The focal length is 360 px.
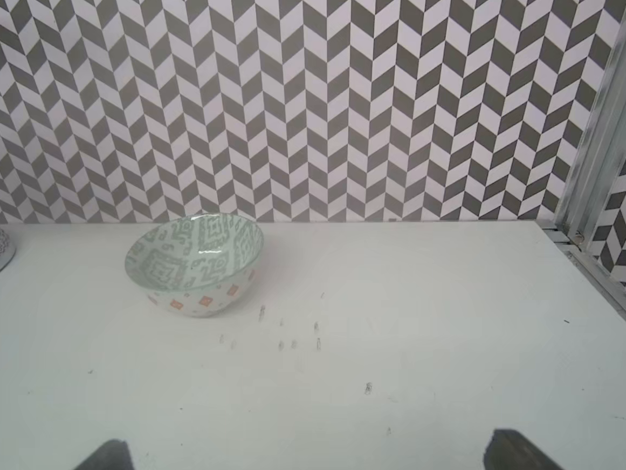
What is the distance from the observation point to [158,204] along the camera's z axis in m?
0.430

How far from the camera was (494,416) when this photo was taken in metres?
0.247

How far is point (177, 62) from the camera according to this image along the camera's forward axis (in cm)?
36.2

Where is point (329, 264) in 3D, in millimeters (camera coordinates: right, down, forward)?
(15, 28, 371)

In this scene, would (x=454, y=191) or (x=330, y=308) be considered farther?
(x=454, y=191)

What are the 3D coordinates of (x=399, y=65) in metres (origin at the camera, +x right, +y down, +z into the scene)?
(0.085, -0.160, 0.380)

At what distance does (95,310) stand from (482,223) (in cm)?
42.7

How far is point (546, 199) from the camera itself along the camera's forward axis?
45.3cm

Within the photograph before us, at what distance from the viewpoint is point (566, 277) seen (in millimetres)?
378

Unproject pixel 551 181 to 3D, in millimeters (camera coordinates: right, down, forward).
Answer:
(263, -56, 443)

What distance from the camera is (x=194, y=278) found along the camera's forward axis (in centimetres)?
34.4

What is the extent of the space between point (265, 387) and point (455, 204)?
31.3cm

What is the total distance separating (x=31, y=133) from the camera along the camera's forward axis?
1.262 ft

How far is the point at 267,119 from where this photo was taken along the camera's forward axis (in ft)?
1.294

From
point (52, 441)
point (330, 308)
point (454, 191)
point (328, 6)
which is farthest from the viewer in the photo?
point (454, 191)

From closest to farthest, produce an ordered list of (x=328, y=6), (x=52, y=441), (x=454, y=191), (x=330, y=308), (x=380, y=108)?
1. (x=52, y=441)
2. (x=330, y=308)
3. (x=328, y=6)
4. (x=380, y=108)
5. (x=454, y=191)

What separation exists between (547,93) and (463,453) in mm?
343

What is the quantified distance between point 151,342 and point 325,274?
0.166m

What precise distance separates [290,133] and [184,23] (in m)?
0.148

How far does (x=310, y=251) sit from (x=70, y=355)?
235mm

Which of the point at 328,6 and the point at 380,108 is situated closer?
the point at 328,6

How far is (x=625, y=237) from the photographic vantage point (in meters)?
0.405

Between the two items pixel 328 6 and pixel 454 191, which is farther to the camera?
pixel 454 191
